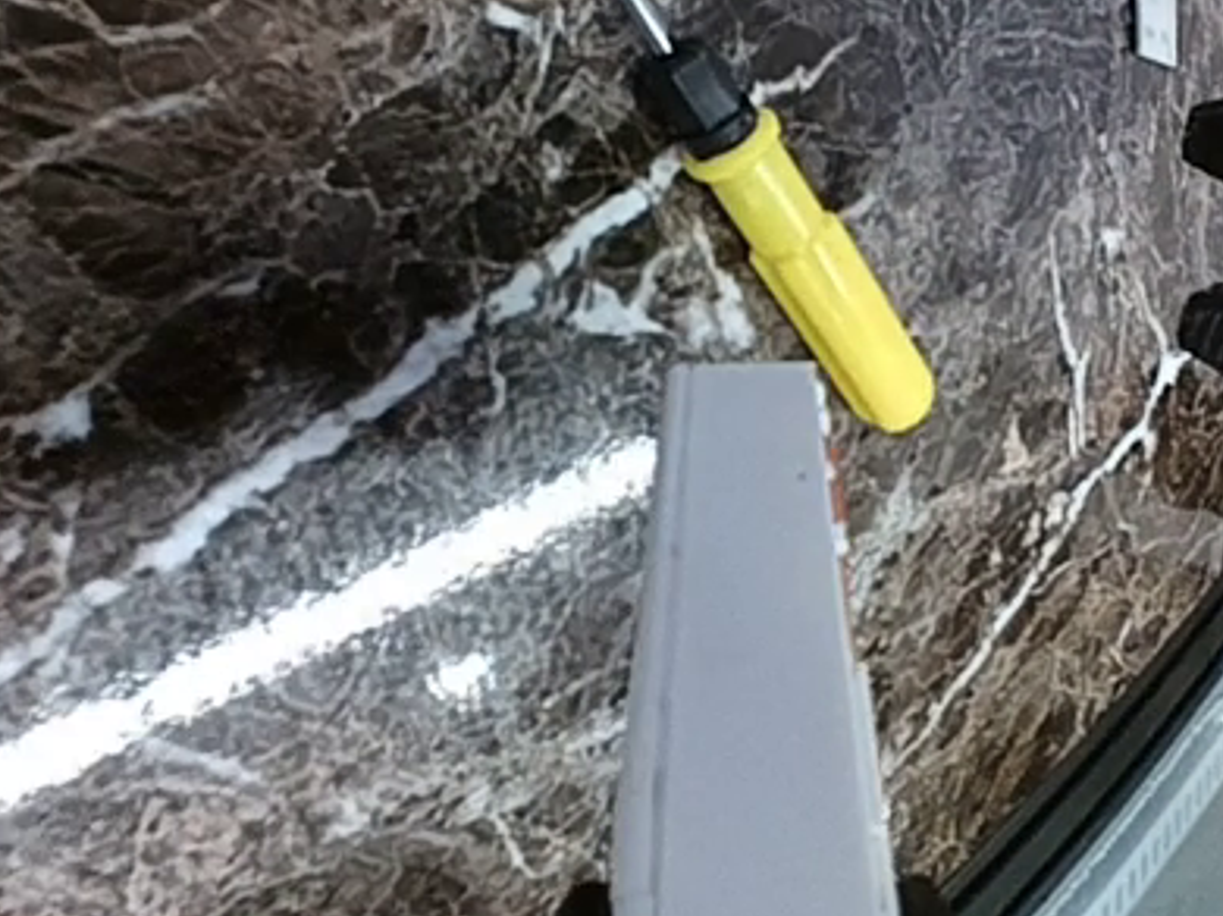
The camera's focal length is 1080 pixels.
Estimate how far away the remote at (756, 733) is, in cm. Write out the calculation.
Actual span ≈ 2.3 cm
Edge pixels: (625, 738), (872, 730)
Span in the image = √((872 − 625)² + (738 − 730)²) = 247 px
Distance = focal length × actual span / span in the image = 1080 × 2.3 / 247 = 10.1 cm
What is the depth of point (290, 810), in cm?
15.5
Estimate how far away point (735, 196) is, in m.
0.196
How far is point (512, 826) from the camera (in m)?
0.186
